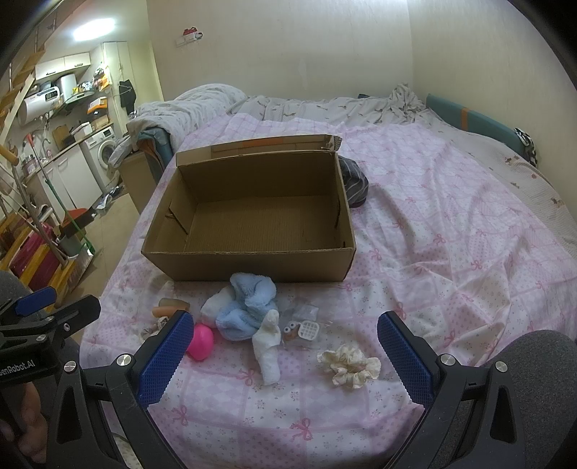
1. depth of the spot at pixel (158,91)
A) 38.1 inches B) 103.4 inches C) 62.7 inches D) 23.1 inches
B)
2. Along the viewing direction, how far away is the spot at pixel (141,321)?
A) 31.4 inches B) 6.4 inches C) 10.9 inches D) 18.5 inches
C)
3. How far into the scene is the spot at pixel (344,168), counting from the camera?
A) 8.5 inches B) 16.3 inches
B)
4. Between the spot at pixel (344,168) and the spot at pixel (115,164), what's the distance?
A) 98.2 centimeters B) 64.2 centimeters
A)
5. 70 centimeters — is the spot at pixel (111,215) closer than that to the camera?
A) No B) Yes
A)
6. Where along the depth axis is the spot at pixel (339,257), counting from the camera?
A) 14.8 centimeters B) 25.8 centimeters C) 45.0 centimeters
B)
